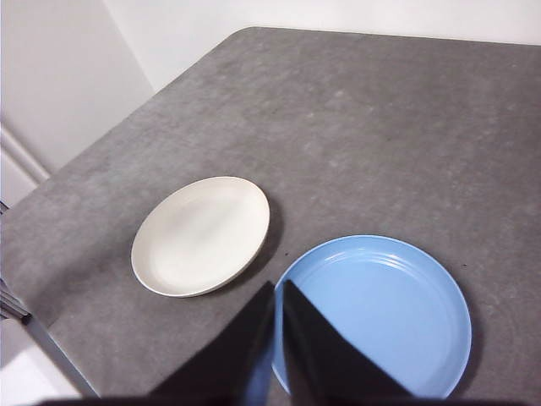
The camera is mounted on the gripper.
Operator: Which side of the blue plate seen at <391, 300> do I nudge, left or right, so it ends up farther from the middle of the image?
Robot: Left
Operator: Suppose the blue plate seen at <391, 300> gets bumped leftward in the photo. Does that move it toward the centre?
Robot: Yes
